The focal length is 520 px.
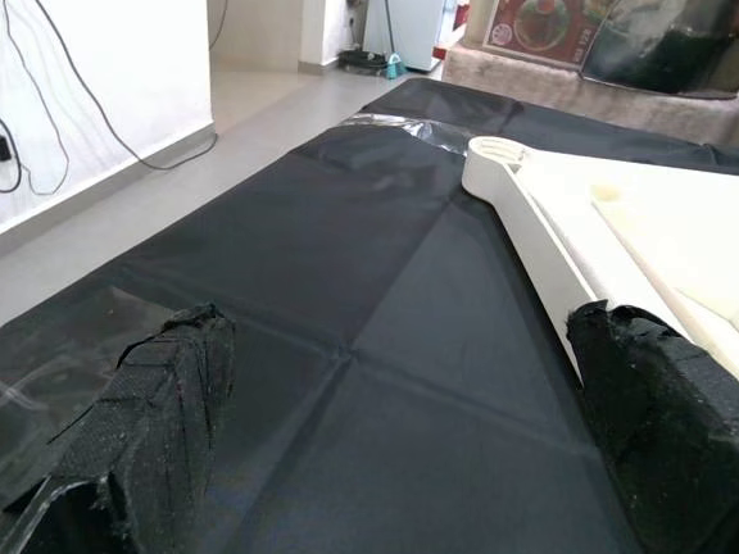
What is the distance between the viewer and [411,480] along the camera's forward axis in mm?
197

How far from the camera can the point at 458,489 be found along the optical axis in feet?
0.645

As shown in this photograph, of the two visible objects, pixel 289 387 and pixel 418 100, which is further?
pixel 418 100

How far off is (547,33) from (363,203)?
715 mm

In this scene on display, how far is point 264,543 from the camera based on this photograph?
0.170 metres

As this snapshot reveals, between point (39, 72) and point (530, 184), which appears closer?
point (530, 184)

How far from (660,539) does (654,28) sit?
3.156ft

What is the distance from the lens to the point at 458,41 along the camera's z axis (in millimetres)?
964

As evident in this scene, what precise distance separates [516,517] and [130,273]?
21.7cm

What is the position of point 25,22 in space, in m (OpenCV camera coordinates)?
(-0.835, -0.617, 1.251)

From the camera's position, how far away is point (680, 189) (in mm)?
381

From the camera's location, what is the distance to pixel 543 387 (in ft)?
0.809

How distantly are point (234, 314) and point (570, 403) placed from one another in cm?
16.4

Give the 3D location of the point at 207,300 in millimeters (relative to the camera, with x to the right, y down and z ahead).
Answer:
(-82, 12, 265)

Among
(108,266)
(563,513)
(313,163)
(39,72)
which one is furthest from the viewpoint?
(39,72)

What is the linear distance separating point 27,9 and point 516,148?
1381mm

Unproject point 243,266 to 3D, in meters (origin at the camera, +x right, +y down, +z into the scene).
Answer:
(-0.071, -0.006, 0.293)

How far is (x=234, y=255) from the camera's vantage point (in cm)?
30.1

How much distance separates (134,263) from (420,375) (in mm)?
165

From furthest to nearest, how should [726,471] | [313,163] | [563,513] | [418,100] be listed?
[418,100]
[313,163]
[563,513]
[726,471]

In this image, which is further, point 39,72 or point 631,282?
point 39,72

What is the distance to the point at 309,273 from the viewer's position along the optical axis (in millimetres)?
296

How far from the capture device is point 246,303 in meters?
0.267
